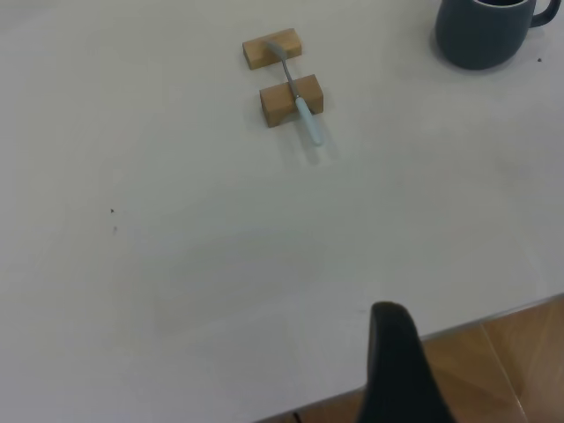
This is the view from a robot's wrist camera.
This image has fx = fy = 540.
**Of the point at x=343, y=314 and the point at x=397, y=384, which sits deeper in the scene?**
Farther: the point at x=343, y=314

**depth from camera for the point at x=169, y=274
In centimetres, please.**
Approximately 49.0 cm.

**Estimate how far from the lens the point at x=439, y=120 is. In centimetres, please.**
Close to 54.2 cm.

